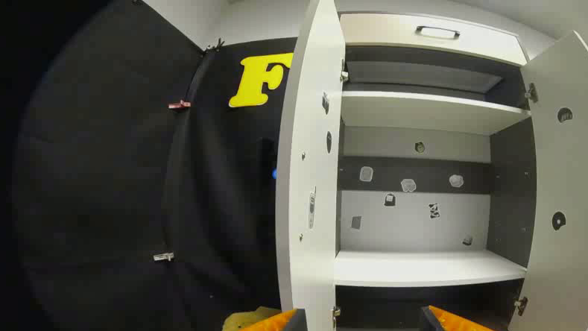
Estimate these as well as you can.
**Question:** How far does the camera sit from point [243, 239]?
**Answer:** 34.7 inches

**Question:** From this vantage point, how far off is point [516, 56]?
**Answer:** 13.9 inches

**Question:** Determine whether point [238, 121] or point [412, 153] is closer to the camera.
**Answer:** Point [412, 153]

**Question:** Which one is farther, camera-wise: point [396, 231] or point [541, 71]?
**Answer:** Point [396, 231]

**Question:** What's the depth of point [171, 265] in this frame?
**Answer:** 34.1 inches

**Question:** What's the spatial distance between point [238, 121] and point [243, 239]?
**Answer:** 21.3 inches

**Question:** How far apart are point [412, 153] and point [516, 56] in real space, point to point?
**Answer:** 19.1 inches

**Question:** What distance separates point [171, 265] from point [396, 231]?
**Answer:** 37.0 inches

